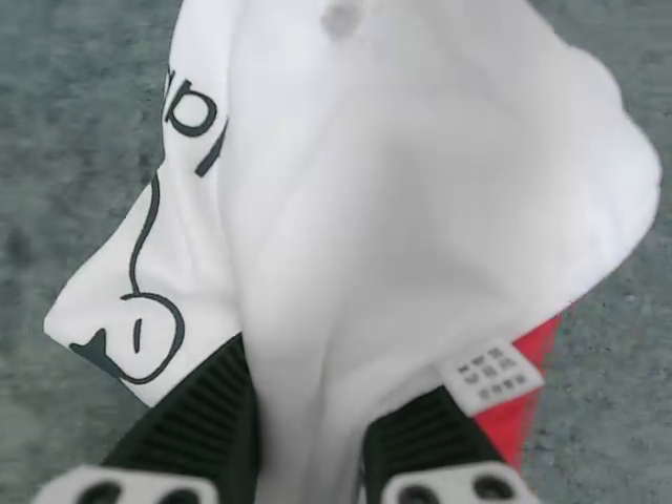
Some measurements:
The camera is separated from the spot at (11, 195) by 23.8 cm.
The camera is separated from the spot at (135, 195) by 25.3 cm.
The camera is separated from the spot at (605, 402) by 30.9 cm.
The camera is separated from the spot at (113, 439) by 23.7 cm.
